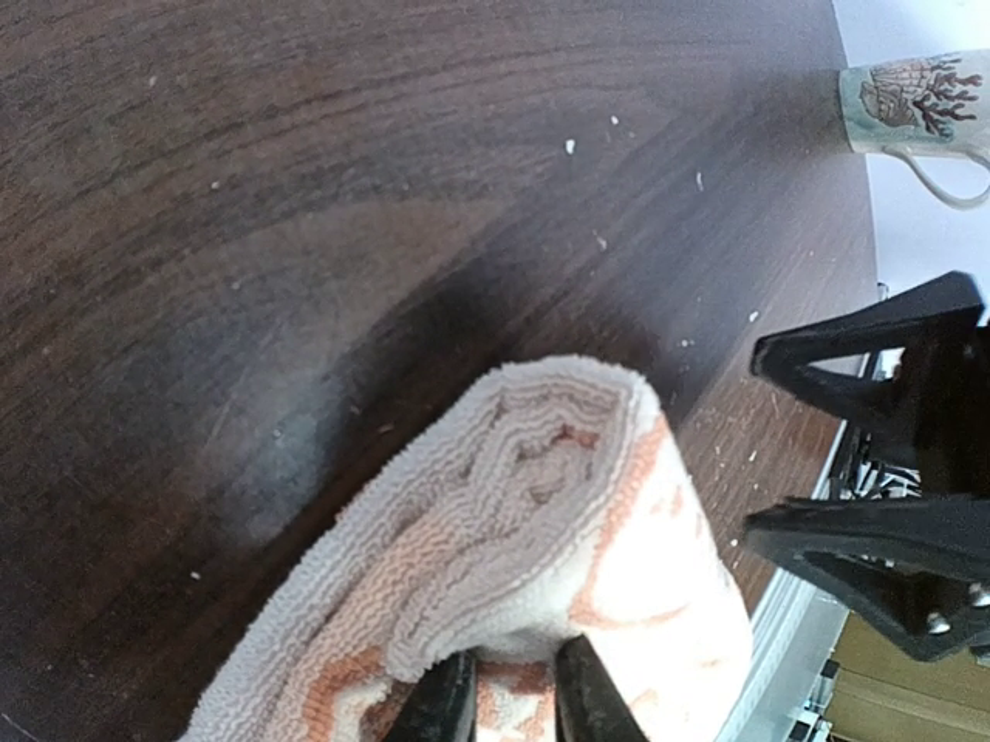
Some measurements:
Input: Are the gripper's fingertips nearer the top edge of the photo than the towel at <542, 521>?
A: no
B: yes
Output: A
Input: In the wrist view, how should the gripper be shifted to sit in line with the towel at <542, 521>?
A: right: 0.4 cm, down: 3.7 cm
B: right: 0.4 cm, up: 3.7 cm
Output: B
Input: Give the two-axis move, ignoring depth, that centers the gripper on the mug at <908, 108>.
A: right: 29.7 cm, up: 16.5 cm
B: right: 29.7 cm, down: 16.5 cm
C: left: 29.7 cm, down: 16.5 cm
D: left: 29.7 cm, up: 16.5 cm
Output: A
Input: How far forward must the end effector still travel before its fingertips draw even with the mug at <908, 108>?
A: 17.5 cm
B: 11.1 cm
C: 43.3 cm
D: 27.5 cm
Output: D
